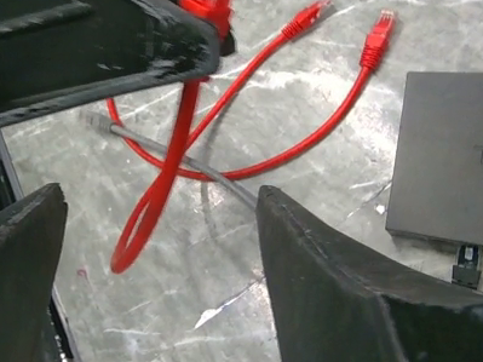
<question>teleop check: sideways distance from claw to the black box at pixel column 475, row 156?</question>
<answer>170 mm right</answer>
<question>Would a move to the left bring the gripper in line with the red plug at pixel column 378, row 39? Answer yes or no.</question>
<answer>No</answer>
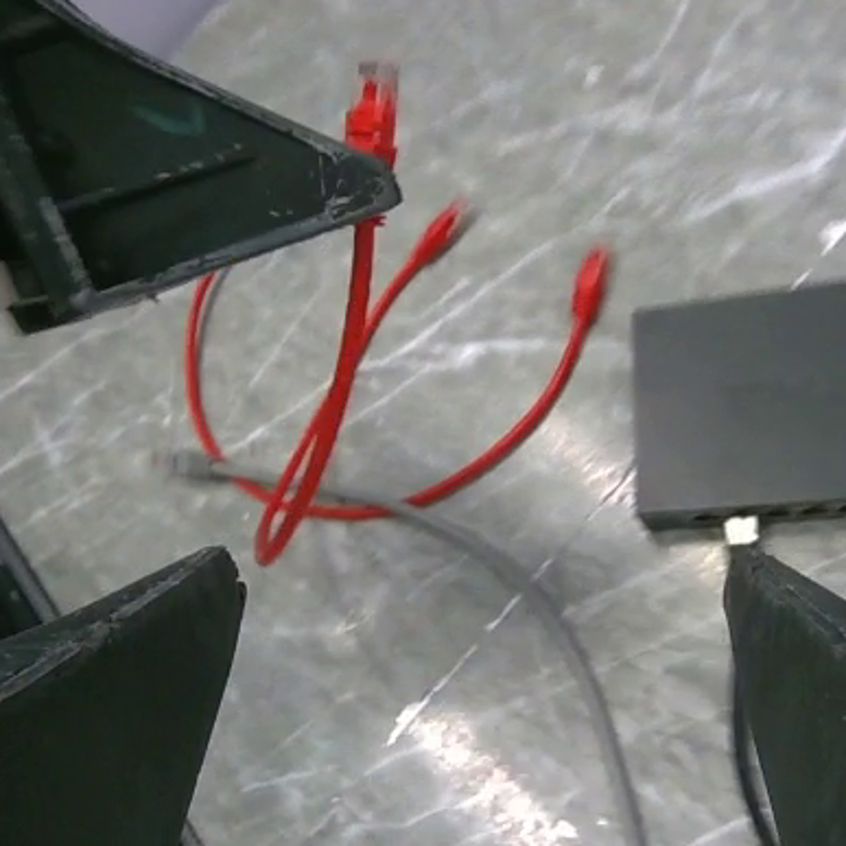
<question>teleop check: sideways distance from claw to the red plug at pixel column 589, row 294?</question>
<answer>42 mm right</answer>
